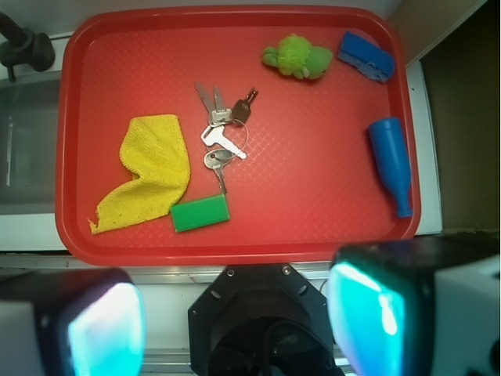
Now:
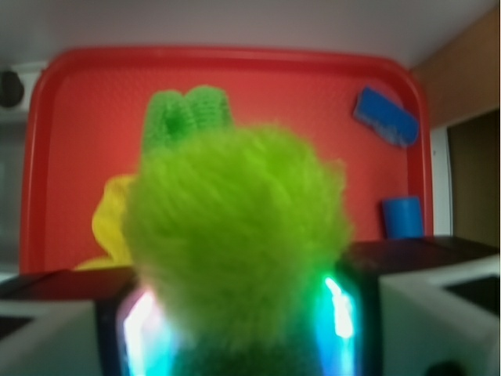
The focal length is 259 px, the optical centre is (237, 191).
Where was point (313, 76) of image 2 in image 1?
[301, 27]
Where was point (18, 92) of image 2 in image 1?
[50, 57]
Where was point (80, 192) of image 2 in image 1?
[107, 133]
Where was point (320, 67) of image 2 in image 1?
[306, 19]
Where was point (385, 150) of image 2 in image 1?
[368, 85]
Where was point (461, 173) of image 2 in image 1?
[437, 101]
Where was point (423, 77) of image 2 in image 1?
[395, 22]
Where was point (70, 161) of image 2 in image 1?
[98, 108]
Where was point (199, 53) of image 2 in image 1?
[203, 13]
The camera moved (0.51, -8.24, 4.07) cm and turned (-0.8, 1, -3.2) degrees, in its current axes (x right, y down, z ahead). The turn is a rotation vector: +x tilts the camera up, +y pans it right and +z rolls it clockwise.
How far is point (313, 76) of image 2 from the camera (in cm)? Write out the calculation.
In image 1: (301, 27)
Lens distortion: too large to triangulate
Depth by eye ≈ 27.4 cm
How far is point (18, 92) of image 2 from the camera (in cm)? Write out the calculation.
In image 1: (50, 57)
Lens distortion: too large to triangulate
Depth by eye ≈ 25.6 cm
